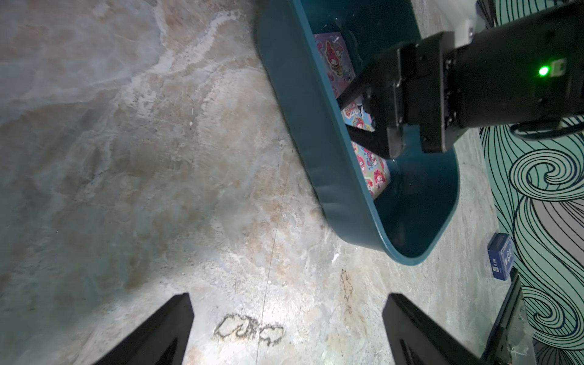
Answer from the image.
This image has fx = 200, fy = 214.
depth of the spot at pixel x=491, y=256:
440 mm
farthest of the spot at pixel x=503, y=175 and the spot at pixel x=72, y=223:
The spot at pixel x=503, y=175
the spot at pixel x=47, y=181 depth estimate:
104 mm
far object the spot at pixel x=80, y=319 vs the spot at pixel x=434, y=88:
The spot at pixel x=434, y=88
